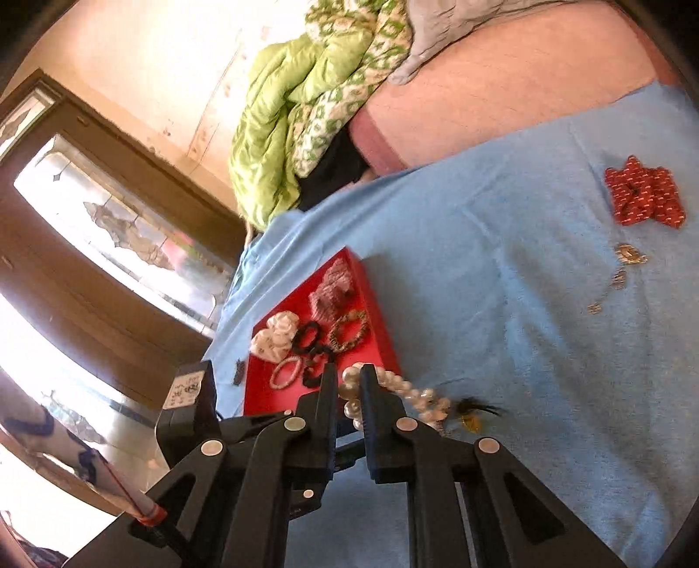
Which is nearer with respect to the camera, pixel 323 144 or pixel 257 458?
pixel 257 458

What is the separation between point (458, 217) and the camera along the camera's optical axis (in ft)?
1.032

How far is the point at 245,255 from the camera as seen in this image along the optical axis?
0.877 m

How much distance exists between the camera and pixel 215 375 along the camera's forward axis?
57.8 cm

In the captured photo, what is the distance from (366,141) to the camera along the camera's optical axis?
1.691 ft

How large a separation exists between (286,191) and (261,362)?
519 millimetres

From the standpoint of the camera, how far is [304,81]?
0.469 meters

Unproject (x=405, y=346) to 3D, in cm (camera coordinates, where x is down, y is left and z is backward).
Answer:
(4.7, -6.3, -27.1)

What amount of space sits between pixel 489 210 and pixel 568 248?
118 mm

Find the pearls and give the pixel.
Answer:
[393,384]

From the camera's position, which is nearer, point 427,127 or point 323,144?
point 427,127

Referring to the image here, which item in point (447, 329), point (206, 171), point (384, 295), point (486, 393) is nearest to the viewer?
point (486, 393)

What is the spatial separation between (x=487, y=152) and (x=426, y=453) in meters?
0.446

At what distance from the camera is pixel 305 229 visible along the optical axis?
23.82 inches

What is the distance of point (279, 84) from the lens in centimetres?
46.7

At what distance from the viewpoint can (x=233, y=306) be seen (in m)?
0.739

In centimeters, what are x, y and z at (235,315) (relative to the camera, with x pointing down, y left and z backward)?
(3.7, 27.9, -64.3)

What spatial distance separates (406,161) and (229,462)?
573 mm
